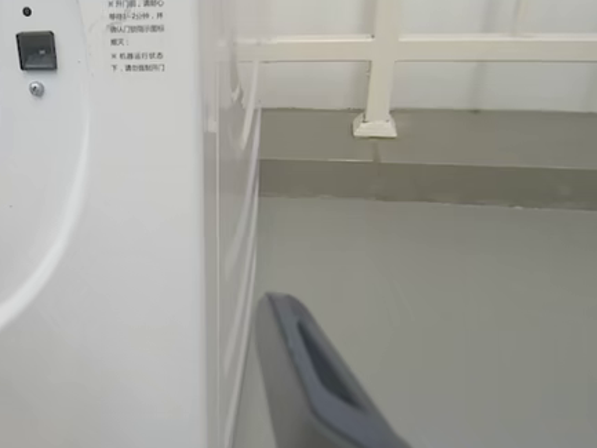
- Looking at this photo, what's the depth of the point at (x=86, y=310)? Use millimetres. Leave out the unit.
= 397
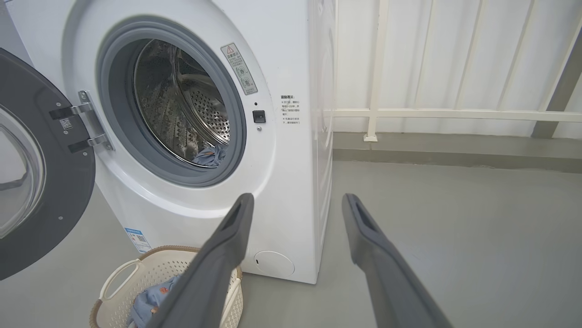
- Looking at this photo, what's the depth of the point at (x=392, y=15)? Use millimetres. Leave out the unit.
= 859
